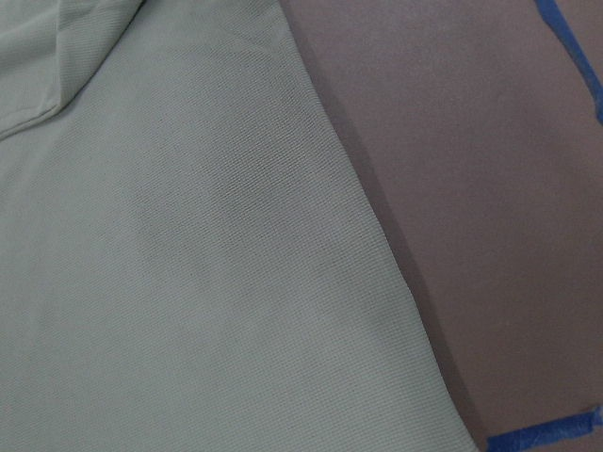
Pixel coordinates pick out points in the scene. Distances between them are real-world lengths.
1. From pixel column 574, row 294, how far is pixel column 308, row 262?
Approx. 143 millimetres.
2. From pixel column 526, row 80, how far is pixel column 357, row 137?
Approx. 99 millimetres.
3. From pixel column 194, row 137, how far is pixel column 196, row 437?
Approx. 196 millimetres.
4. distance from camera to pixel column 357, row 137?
Approx. 269 millimetres.
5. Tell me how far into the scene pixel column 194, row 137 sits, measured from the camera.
Approx. 300 millimetres.
